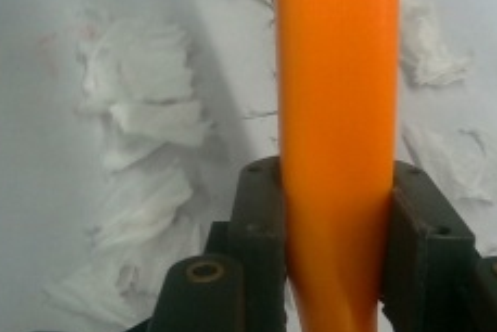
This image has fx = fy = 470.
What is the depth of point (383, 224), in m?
0.091
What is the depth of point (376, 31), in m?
0.081
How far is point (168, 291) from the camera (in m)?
0.066
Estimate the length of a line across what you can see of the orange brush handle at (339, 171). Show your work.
Actual size ≈ 2.0 cm
Edge pixels: (283, 171), (391, 171)
Size in the image = 391 − 283 = 108 px
